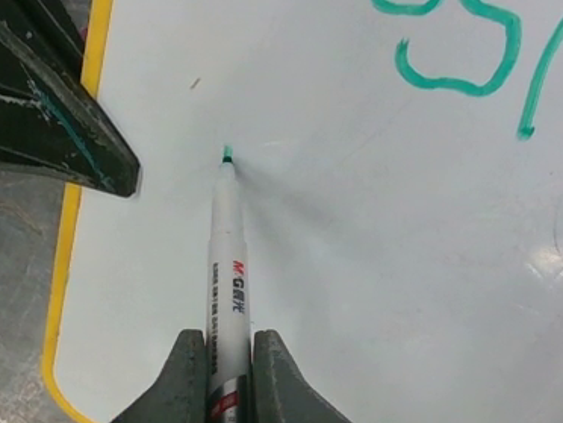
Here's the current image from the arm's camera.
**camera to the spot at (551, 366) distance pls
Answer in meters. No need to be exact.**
~0.18 m.

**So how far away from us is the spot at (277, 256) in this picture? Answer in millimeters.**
~197 mm.

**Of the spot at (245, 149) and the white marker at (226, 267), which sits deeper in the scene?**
The spot at (245, 149).

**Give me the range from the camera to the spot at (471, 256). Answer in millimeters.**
~176 mm.

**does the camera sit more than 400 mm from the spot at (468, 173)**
No.

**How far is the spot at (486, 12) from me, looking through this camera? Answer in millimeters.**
~148 mm.

